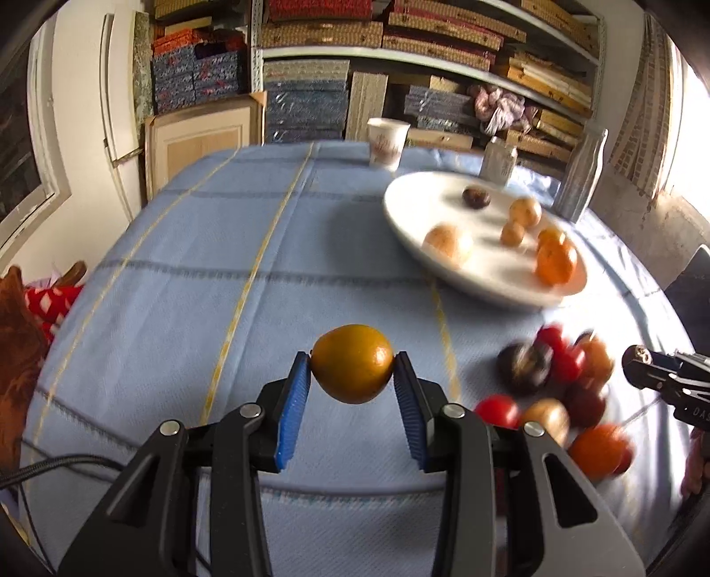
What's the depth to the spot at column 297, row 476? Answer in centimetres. 12.1 cm
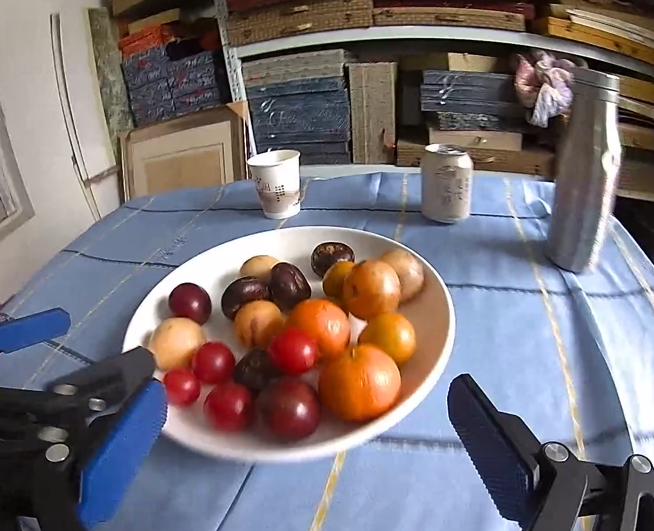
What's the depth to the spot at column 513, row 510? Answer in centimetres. 6.2 cm
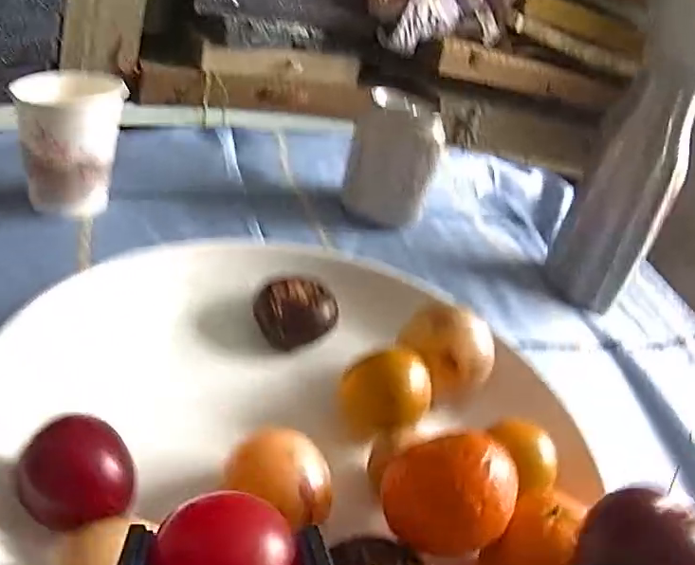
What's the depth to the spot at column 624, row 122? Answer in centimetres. 37.4 cm
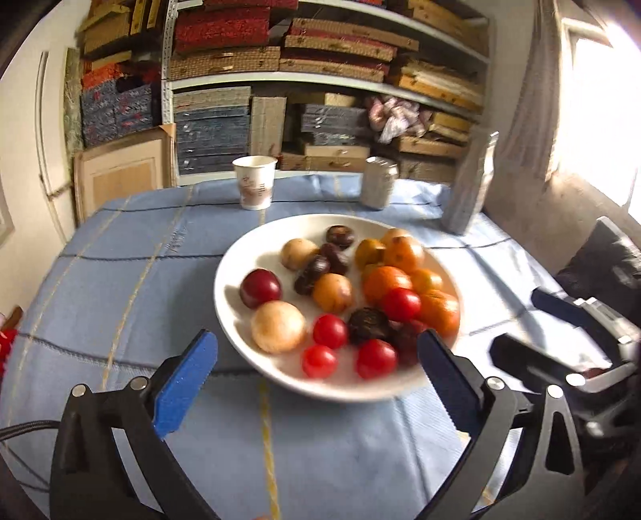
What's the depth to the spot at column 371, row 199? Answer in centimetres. 44.1 cm
